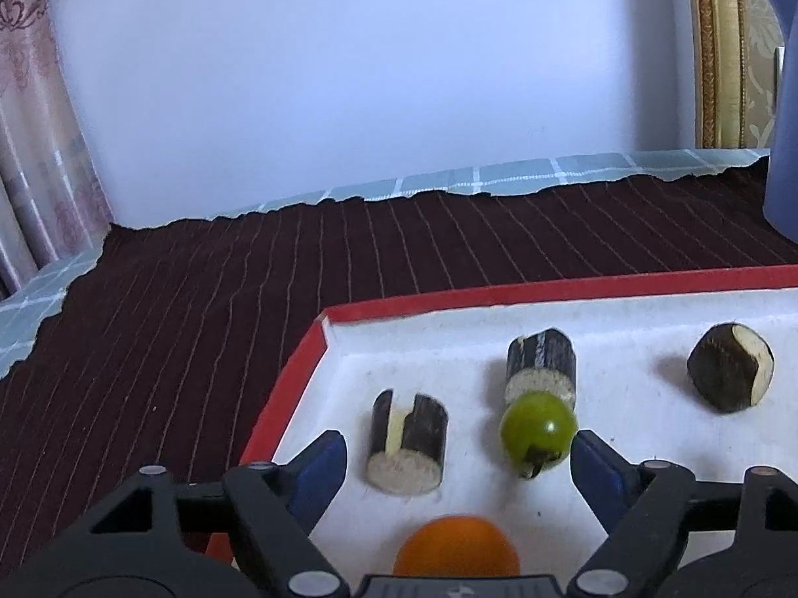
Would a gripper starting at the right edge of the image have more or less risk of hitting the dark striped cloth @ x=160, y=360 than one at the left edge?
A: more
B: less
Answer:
B
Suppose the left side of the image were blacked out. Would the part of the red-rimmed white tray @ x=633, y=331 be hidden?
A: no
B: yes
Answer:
A
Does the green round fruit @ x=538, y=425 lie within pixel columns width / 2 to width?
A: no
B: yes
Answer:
B
